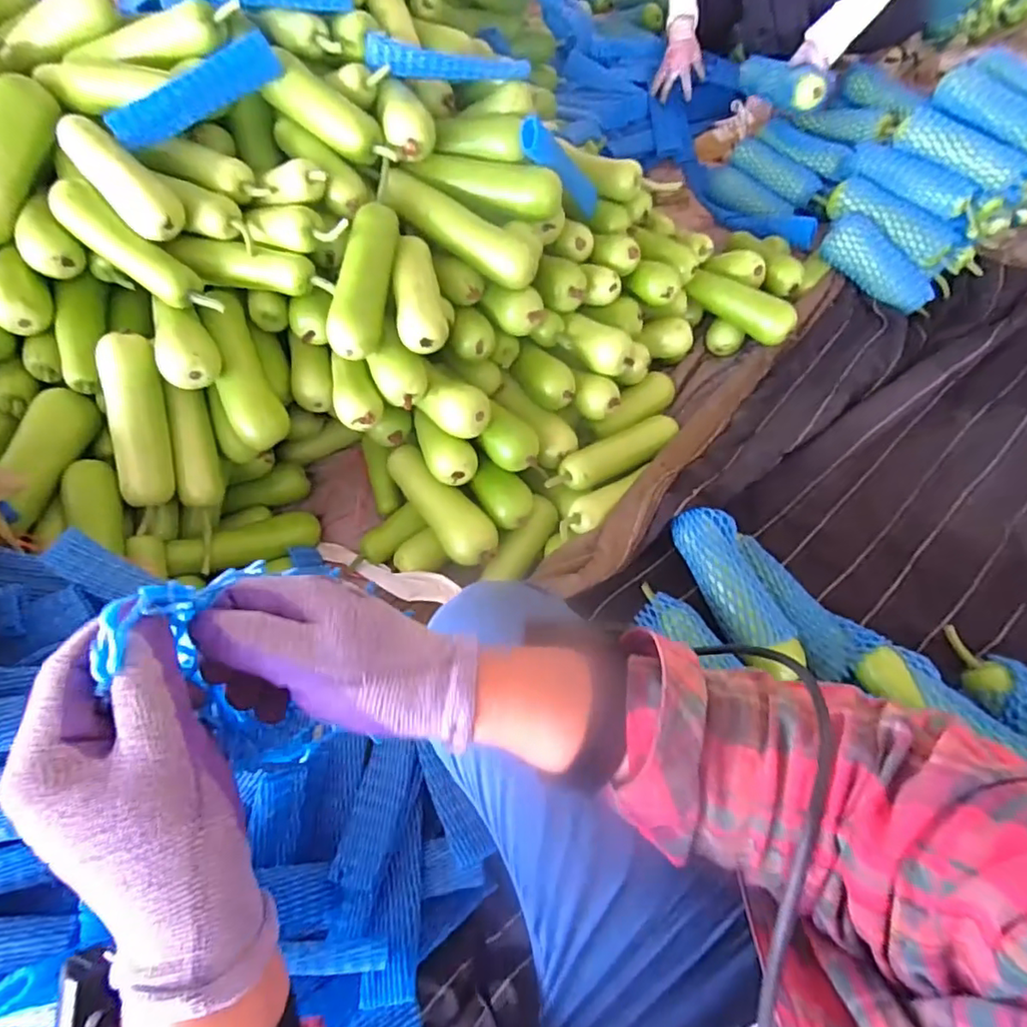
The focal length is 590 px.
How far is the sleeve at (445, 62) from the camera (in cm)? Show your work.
Endpoints: (364, 49), (527, 79)
Real size ≈ 24.6 cm
Size in pixels = √((527 − 364)² + (79 − 49)²) = 166 px
Distance = focal length × real size / size in pixels = 590 × 24.6 / 166 = 87.4 cm
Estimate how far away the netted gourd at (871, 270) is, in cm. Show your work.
Endpoints: (830, 226), (924, 307)
Real size ≈ 23.3 cm
Size in pixels = √((924 − 830)² + (307 − 226)²) = 124 px
Distance = focal length × real size / size in pixels = 590 × 23.3 / 124 = 110.9 cm
